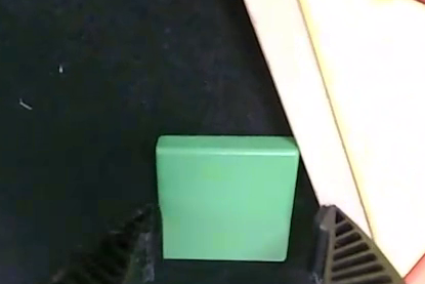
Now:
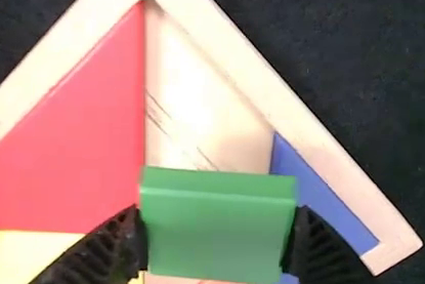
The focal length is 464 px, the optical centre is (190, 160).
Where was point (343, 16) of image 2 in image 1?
out of view
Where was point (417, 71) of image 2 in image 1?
out of view
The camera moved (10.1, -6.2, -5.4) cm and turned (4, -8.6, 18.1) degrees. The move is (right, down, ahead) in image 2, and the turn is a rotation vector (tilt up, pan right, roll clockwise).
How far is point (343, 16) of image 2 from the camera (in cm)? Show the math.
In image 1: out of view, so can't triangulate
Depth by eye ≈ 12.3 cm
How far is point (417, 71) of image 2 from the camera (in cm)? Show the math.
In image 1: out of view, so can't triangulate
Depth by eye ≈ 12.9 cm
